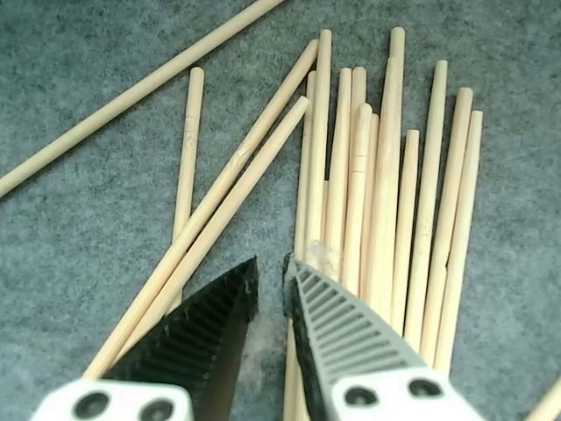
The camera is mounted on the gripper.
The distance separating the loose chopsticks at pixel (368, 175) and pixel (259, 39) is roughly seven centimetres.
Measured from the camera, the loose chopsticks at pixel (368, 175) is fourteen centimetres away.
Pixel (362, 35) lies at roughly fifteen centimetres from the camera.
